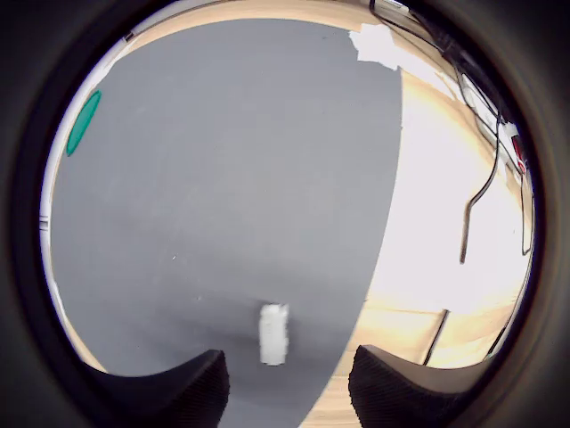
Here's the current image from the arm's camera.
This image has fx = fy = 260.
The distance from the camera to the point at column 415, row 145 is 121 mm.
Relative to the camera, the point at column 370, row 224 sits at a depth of 120 mm.
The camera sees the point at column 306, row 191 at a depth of 121 mm.
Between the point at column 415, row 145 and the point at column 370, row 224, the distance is 56 mm.
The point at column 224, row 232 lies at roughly 121 mm from the camera.
